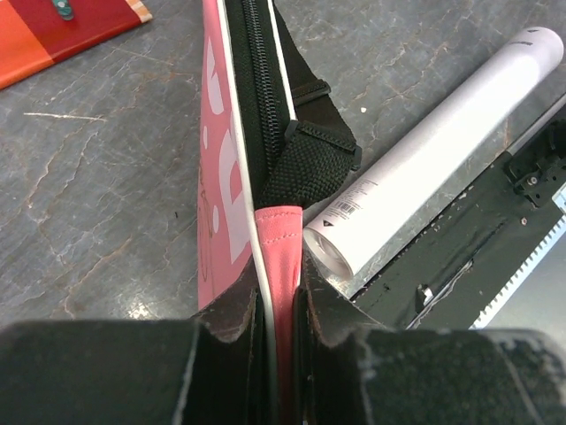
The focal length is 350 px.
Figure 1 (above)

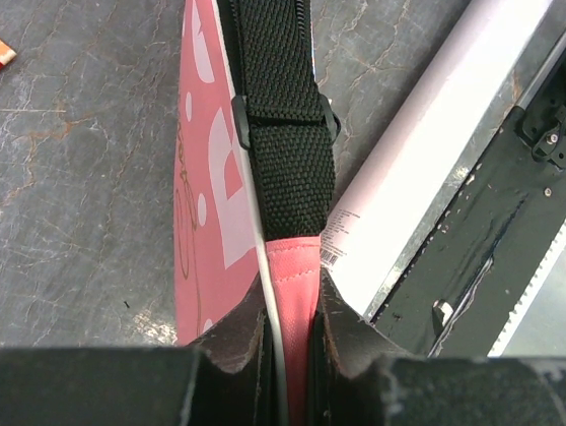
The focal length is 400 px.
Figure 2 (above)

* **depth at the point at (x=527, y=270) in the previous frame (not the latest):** 42 centimeters
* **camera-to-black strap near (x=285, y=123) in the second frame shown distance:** 11 centimeters
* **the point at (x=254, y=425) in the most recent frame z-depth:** 7 centimeters
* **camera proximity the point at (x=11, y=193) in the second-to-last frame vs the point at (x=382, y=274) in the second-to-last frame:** the point at (x=11, y=193) in the second-to-last frame
